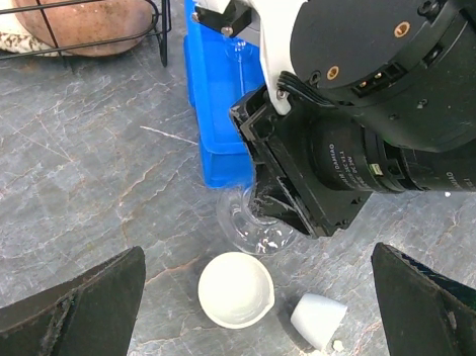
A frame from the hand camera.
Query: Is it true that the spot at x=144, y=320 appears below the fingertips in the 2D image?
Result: Yep.
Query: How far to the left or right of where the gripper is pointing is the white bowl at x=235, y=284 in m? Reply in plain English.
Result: About 0.022 m to the left.
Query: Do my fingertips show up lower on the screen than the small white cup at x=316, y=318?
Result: Nope.
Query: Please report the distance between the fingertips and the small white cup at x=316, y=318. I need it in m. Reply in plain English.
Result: Close to 0.203 m.
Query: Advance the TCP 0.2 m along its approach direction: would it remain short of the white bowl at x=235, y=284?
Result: Nope.
